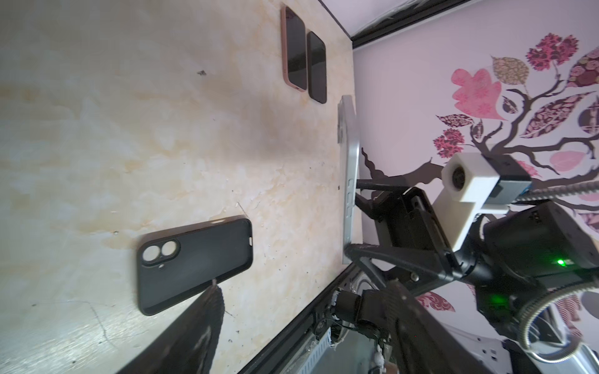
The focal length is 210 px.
**Question:** To set a sponge in the same half of the image as the part of the case at (194,262), should the robot put it in the left or right half?
1: left
2: right
**Answer:** 1

**Question:** Is there more horizontal room between the case at (194,262) and the right edge of the photo than between it and the left edge?
1: yes
2: no
**Answer:** 1

